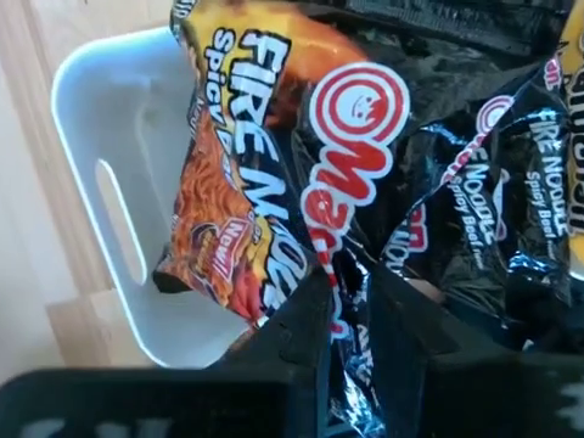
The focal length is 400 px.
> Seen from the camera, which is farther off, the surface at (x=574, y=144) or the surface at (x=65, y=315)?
The more distant is the surface at (x=65, y=315).
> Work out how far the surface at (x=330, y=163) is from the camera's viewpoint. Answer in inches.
The camera is 3.8 inches from the surface at (x=330, y=163).
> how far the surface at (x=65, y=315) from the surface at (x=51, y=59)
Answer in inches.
It comes to 5.6 inches.
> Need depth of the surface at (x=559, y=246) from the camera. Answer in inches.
Around 6.1 inches.
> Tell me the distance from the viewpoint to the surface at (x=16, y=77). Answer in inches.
About 8.3 inches.
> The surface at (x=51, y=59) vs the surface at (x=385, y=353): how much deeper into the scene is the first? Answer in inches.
Around 5.0 inches, I think.
